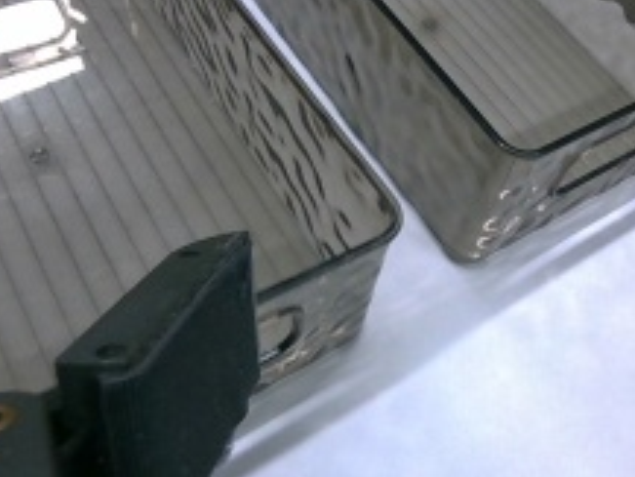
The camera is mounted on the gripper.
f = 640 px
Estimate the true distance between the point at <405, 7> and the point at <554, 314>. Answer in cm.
18.8 cm.

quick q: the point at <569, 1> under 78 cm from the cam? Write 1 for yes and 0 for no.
1

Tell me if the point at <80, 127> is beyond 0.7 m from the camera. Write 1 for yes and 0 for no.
0

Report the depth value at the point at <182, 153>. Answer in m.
0.281 m.

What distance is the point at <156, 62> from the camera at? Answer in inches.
12.1 in.

